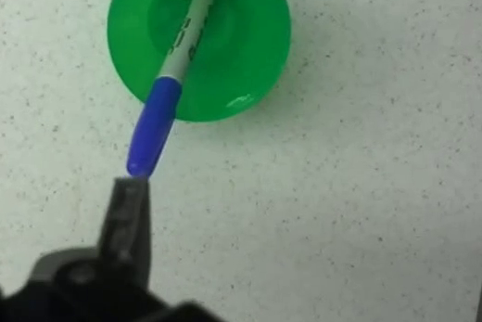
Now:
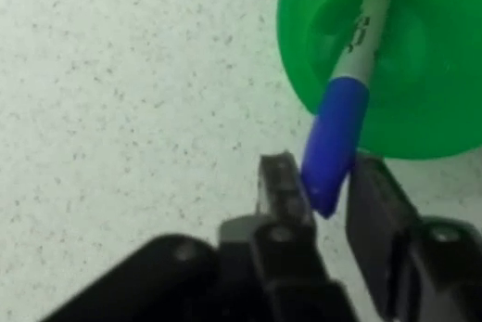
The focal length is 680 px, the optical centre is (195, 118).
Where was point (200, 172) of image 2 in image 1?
[49, 76]
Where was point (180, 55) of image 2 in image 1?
out of view
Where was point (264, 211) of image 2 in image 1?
on the gripper
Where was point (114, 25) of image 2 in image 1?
out of view
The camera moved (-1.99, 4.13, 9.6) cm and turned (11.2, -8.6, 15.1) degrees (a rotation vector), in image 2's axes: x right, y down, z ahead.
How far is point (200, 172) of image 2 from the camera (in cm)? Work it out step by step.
Match in image 1: (49, 76)
Lens distortion: small
With the camera's turn undone = (49, 76) rotated by (-11.2, 8.6, -15.1) degrees = (163, 234)
Shift in y = 234 − 172 = 62 px
Pixels from centre = 234 − 118 = 116 px
Depth = (focal length × move down − pixels from centre × move ahead) / shift = (680 × 4.13 − 116 × 9.6) / 62 = (2808.4 − 1113.6) / 62 = 1694.8 / 62 = 27.3 cm
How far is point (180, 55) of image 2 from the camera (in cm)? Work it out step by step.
Match in image 1: out of view, so can't triangulate
Depth by eye ≈ 27.5 cm
